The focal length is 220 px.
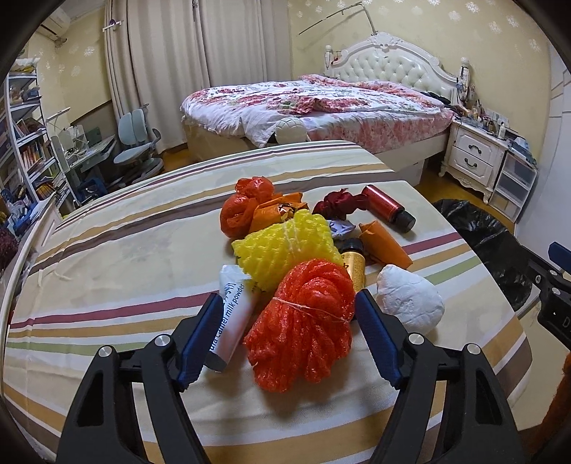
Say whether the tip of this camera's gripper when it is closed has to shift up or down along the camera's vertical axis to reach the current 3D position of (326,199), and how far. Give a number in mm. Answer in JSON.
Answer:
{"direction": "up", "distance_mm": 76}

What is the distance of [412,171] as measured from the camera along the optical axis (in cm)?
126.9

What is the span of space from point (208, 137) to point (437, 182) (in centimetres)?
178.9

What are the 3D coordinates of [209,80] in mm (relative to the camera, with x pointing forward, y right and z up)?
(2053, -985, 1979)

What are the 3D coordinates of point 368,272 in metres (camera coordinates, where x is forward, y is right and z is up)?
(0.180, 0.069, -0.028)

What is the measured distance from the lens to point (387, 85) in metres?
1.441

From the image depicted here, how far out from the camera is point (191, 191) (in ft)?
1.012

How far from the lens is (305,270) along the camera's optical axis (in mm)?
121

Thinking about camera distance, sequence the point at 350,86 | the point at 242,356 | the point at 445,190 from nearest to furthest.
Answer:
1. the point at 242,356
2. the point at 445,190
3. the point at 350,86

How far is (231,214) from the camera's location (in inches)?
7.68

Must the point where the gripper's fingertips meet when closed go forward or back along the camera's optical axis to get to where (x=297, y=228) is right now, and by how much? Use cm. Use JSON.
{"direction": "forward", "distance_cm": 2.1}

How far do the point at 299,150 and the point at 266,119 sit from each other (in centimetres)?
31.9

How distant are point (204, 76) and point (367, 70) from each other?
1.943m

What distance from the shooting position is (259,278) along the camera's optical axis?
0.144 metres

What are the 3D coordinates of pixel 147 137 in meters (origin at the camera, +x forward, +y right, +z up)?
(1.875, -1.576, 1.143)

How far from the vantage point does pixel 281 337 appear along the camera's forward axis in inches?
3.81

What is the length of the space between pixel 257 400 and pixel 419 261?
0.599 feet

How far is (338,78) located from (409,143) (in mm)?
1957

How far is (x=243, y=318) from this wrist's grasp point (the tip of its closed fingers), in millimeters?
33

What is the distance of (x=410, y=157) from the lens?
1119 mm

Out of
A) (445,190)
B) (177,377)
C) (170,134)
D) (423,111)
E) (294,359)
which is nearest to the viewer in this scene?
(177,377)

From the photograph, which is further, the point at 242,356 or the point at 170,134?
the point at 170,134

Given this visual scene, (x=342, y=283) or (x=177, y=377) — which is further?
(x=342, y=283)

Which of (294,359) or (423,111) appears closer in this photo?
(294,359)

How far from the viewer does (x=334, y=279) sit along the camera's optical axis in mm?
117

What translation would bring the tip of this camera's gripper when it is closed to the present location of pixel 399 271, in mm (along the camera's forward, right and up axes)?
(3, 75, 13)

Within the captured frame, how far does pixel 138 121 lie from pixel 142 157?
1.381ft
